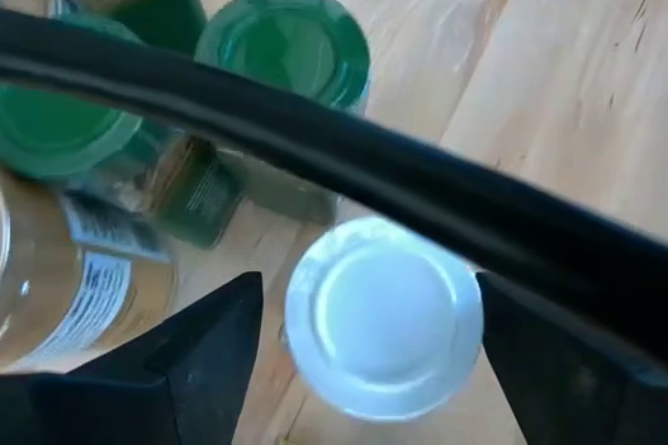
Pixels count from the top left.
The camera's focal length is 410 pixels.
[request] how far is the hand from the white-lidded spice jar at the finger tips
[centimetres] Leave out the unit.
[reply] 2.3
